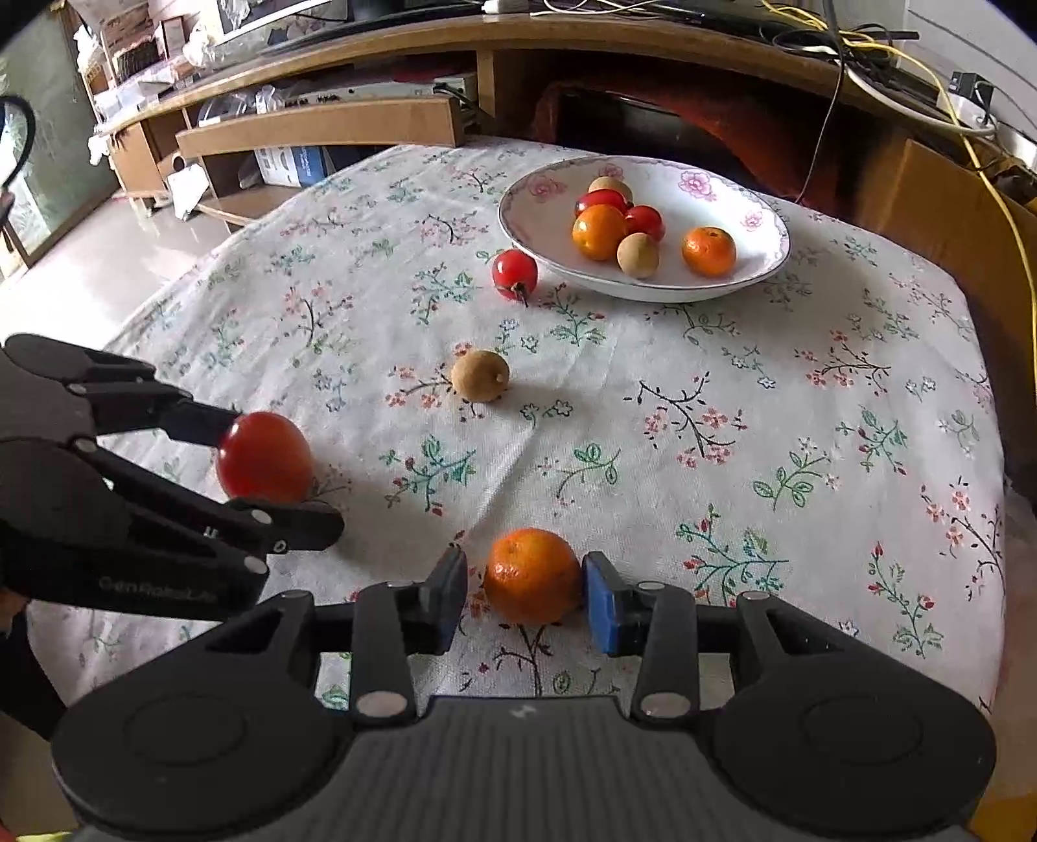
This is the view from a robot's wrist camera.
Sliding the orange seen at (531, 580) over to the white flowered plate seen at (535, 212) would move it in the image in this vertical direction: up.
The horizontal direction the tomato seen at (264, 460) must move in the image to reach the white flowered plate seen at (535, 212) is right.
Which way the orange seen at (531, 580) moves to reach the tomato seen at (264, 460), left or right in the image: left.
